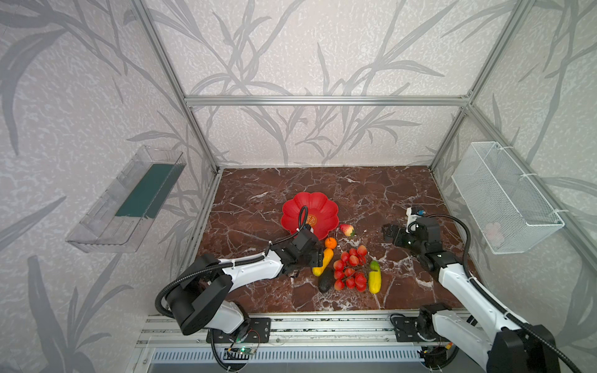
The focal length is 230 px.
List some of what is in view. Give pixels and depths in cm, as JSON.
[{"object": "red fake peach", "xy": [348, 230], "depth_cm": 94.9}]
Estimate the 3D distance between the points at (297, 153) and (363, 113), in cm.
39.1
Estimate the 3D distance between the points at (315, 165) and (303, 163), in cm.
6.7
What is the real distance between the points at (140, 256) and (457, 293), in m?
0.938
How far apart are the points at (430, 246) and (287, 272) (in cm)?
41.1
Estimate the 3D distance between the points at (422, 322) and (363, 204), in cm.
53.5
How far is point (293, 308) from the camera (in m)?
0.803
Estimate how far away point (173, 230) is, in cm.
93.0
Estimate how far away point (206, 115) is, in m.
1.031
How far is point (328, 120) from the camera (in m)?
1.069
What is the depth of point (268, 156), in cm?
123.0
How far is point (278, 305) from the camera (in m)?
0.809
